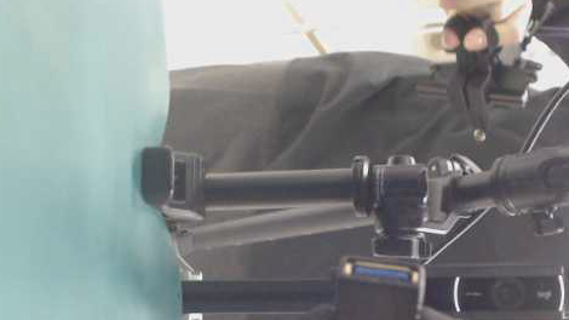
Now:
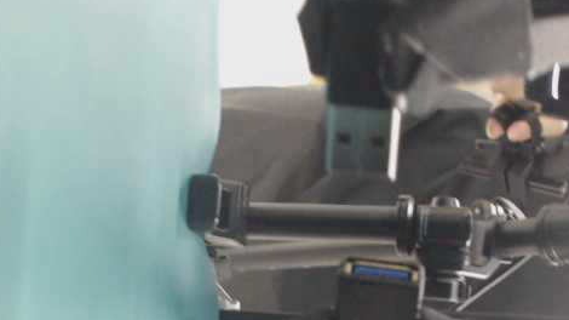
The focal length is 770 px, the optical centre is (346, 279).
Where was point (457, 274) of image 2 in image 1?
[416, 231]
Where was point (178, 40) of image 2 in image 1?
[118, 11]
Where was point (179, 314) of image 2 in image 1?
[141, 291]
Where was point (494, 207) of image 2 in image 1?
[450, 164]
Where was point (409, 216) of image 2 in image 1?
[365, 176]
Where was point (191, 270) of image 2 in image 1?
[150, 245]
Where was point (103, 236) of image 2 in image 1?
[55, 217]
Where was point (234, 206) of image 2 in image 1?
[190, 178]
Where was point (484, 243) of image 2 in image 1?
[442, 199]
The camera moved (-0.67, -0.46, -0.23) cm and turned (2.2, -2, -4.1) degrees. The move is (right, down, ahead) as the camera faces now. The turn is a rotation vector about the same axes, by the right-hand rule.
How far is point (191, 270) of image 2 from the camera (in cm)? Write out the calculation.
Match in image 1: (150, 245)
Lens distortion: small
With the camera's turn undone = (150, 245) rotated by (-2.2, 2, 4.1) degrees = (180, 262)
Parallax in x = 180 - 191 = -11 px
Pixels from centre = 180 - 346 = -166 px
Depth = (focal length × move right - pixels from centre × move ahead) / parallax = (770 × (-0.67) - (-166) × (-0.23)) / (-11) = (-515.9 - 38.18) / (-11) = -554.08 / (-11) = 50.4 cm
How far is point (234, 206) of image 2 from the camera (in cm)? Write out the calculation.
Match in image 1: (190, 178)
Lens distortion: small
With the camera's turn undone = (190, 178) rotated by (-2.2, 2, 4.1) degrees = (225, 199)
Parallax in x = 225 - 234 = -9 px, too small to triangulate
Depth by eye ≈ 50.9 cm
